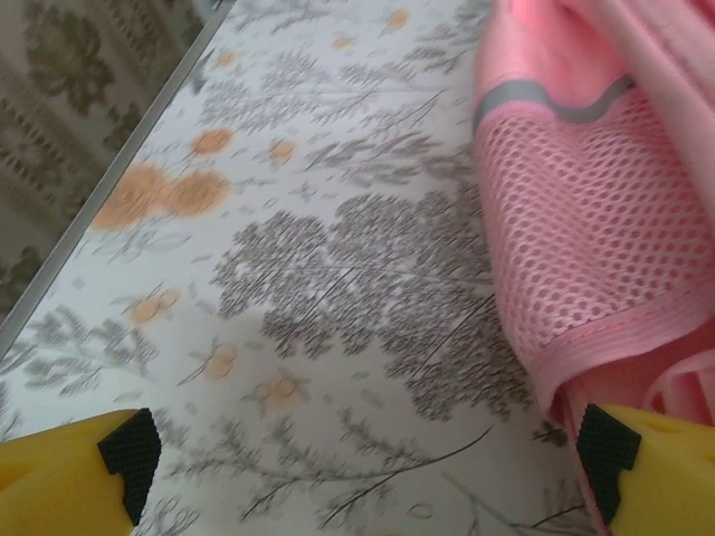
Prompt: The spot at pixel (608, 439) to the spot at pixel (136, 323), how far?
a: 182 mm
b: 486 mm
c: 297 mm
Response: a

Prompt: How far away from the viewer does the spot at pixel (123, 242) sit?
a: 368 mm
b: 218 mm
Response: b

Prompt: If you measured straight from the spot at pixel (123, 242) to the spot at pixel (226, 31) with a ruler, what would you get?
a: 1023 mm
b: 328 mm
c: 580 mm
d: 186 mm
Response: d

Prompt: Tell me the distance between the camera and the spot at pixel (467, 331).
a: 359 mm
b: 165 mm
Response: b

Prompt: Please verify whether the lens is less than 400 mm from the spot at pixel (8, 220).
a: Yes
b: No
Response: a

